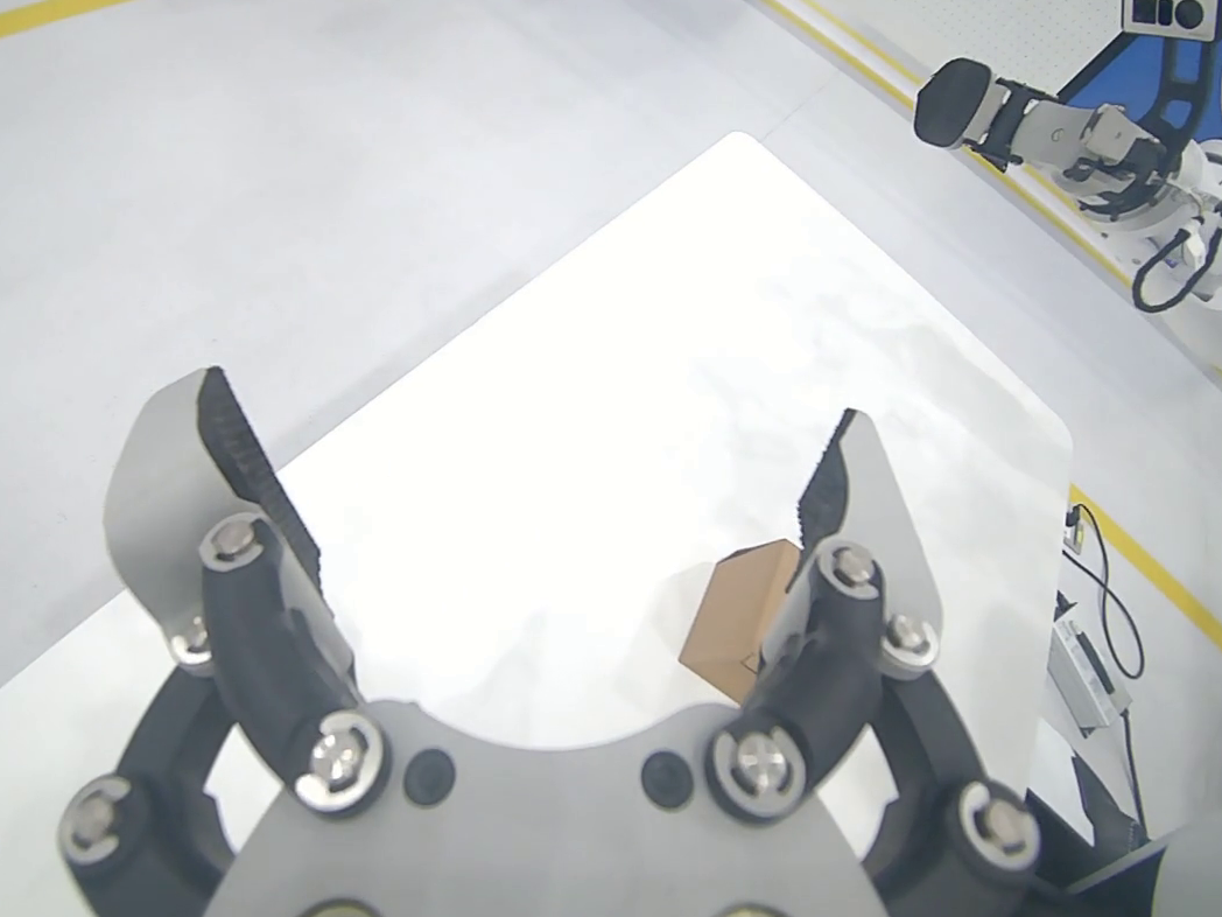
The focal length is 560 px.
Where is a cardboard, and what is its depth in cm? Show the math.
Position in the image: (744, 595)
Edge pixels: (711, 683), (766, 544)
Span in pixels = √((766 − 711)² + (683 − 544)²) = 149 px
Physical span ≈ 9.8 cm
Depth = focal length × physical span / span in pixels = 560 × 9.8 / 149 = 36.8 cm
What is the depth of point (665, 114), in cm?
185.8
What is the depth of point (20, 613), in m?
0.73
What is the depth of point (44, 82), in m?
1.15
